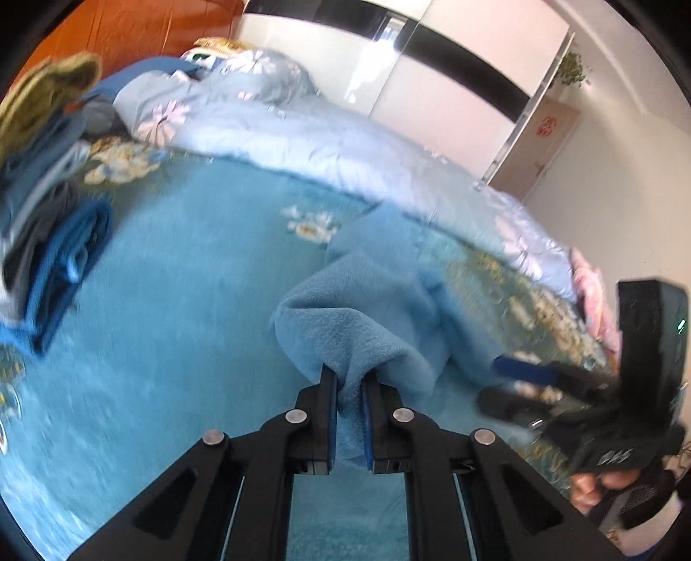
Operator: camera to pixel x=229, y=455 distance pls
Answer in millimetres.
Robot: 62 mm
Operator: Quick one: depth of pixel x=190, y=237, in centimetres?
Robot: 28.1 cm
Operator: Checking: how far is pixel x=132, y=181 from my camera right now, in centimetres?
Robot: 30.8 cm
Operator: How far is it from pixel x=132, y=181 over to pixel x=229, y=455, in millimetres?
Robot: 471 mm
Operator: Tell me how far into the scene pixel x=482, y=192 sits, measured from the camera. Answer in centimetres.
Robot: 108.2 cm
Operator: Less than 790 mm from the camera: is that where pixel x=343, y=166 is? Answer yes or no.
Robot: Yes
